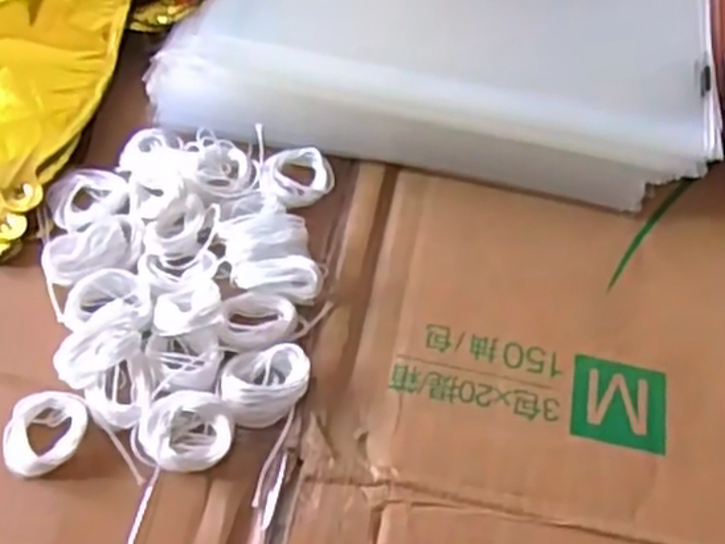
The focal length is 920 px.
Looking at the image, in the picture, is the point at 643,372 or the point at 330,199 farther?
the point at 330,199

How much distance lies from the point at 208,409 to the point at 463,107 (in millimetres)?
162

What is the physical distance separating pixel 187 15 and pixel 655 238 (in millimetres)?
223

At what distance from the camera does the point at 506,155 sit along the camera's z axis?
0.38 m

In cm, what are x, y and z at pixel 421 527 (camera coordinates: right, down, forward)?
(1.9, 8.4, 30.5)

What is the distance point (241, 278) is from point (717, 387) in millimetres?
178

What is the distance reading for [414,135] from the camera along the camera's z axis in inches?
15.07

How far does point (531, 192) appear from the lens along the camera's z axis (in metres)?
0.39

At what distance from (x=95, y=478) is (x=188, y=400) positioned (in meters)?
0.04

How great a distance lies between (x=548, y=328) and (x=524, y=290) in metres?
0.02

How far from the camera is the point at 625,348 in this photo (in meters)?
0.35

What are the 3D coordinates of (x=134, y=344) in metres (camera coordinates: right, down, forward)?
(-0.080, 0.026, 0.320)

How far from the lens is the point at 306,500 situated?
30.8cm

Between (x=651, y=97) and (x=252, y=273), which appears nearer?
(x=252, y=273)

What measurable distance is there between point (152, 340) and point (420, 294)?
102 millimetres

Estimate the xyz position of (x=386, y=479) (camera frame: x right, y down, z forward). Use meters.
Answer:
(0.008, 0.070, 0.314)

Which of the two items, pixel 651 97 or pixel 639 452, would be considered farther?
pixel 651 97

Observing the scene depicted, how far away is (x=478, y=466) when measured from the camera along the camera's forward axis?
318mm

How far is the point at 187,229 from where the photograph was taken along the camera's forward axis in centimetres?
35.5

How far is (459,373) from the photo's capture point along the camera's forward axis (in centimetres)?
33.8

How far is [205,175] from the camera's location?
1.195 ft
